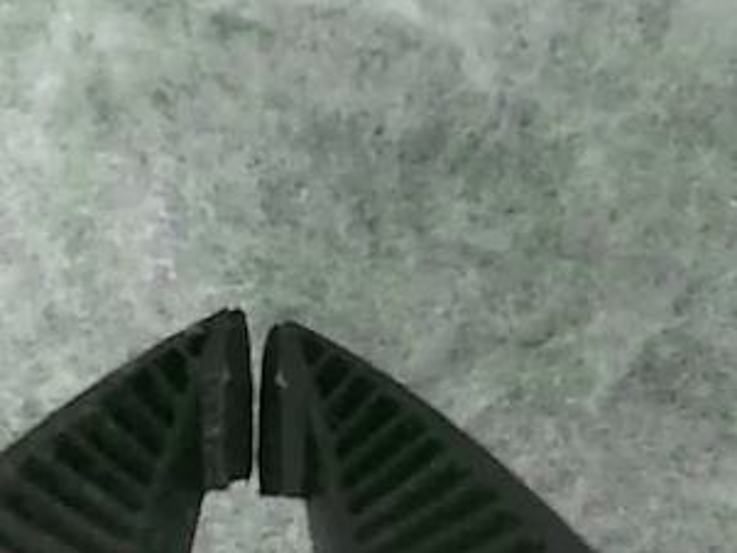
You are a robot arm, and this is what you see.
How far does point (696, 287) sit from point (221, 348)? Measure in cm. 6.1 cm
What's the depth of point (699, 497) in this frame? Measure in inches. 6.0 in
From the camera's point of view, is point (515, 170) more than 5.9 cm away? yes
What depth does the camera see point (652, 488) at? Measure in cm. 15.1 cm
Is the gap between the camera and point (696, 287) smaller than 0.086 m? no
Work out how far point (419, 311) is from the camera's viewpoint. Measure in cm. 13.9 cm
